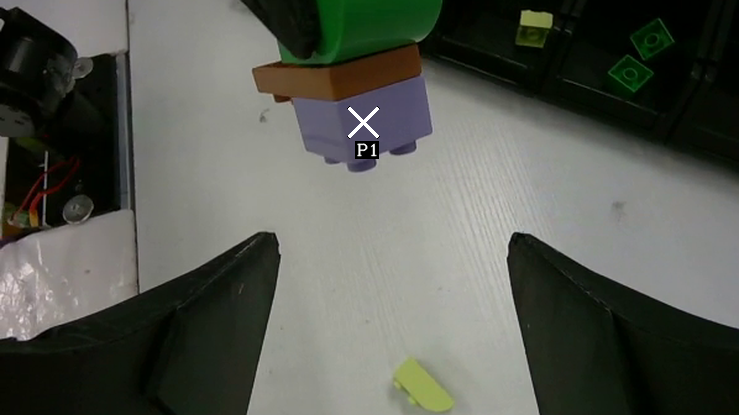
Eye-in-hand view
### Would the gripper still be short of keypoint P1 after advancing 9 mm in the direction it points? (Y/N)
Y

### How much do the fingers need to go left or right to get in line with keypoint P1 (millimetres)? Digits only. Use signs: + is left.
+8

